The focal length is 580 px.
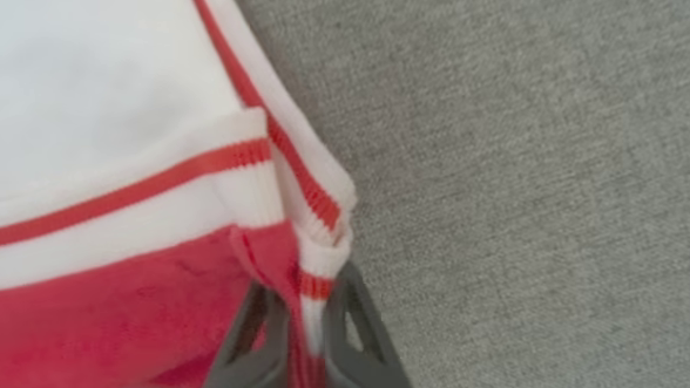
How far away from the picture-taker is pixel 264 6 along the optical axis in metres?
0.12

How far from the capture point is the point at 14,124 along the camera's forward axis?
123 millimetres

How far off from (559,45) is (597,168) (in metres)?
0.03

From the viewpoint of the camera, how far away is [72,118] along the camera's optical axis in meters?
0.12

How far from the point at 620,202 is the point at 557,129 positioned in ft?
0.06

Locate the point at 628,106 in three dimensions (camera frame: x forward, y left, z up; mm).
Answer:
(117, -56, 17)

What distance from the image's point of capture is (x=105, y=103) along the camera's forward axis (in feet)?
0.40

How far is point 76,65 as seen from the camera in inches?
4.78

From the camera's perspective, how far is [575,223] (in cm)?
11.8

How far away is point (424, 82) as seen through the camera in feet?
0.39

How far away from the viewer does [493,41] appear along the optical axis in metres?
0.12

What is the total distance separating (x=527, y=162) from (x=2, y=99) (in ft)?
0.36

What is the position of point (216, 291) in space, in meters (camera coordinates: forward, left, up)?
(0.120, 0.027, -0.021)

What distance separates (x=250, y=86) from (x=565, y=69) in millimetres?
62

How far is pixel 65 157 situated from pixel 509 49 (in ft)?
0.31

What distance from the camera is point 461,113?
0.12 m

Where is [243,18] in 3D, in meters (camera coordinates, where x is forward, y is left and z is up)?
(0.122, 0.021, 0.036)
